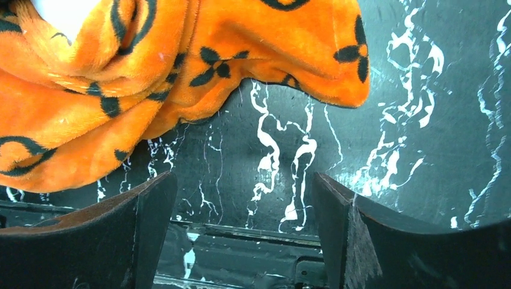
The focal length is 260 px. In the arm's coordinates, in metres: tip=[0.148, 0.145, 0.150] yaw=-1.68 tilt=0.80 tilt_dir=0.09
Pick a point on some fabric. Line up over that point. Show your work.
Fabric: pixel (102, 90)
Where the gripper would land: (272, 151)
Gap right in the picture: about -0.113 m
Gap up in the picture: about 0.056 m
Picture right, in the arm's axes = (cos(yaw), sin(yaw)) = (cos(-1.68), sin(-1.68)) = (-0.109, -0.994)
Picture up, in the arm's axes = (-sin(yaw), cos(yaw)) = (0.994, -0.109)
Move = gap right * picture right + gap up * picture up = -0.113 * (-0.109, -0.994) + 0.056 * (0.994, -0.109) = (0.068, 0.106) m
New position = tip + move = (0.148, 0.145) + (0.068, 0.106) = (0.216, 0.251) m
Distance to move = sqrt(0.068^2 + 0.106^2) = 0.126 m
Already lined up (within 0.02 m)? 0.126 >= 0.02, so no
